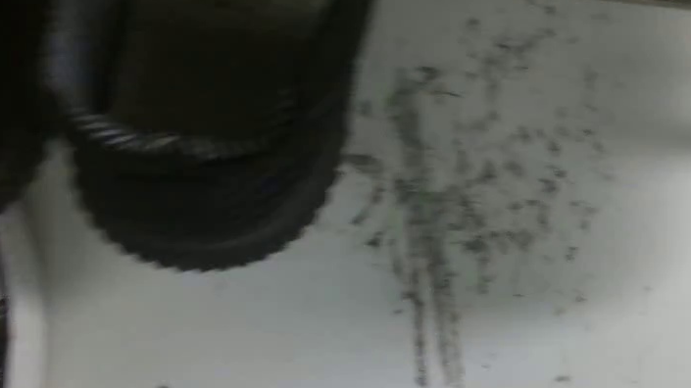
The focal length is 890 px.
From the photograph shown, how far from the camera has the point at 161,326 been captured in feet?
1.169

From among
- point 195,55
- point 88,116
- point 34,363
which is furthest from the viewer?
point 34,363

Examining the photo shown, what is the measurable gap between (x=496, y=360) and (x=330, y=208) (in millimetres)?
93

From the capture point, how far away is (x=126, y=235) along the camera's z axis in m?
0.283

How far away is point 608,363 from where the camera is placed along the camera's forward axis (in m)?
0.361

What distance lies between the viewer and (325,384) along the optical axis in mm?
355

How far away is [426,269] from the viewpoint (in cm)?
36.5

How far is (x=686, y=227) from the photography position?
37.4 centimetres

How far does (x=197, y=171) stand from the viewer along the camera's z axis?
0.252 meters

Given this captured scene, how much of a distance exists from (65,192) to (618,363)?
23.5 cm

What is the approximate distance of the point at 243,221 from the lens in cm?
27.0

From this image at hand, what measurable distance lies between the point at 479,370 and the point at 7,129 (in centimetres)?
19.6

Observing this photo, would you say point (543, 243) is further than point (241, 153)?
Yes

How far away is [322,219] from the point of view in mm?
368

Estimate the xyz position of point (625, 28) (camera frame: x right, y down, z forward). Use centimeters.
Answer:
(12.4, -7.3, 39.1)

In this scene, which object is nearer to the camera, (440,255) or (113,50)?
(113,50)

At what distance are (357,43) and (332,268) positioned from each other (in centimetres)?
13.2

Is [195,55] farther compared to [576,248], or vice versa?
[576,248]

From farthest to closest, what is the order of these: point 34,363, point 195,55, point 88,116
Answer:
1. point 34,363
2. point 195,55
3. point 88,116

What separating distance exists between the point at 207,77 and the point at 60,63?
0.046 metres

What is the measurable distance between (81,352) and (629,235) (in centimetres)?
22.8

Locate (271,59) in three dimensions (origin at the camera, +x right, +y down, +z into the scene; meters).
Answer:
(-0.022, -0.041, 0.281)

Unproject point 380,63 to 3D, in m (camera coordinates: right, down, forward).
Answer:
(0.015, -0.055, 0.382)
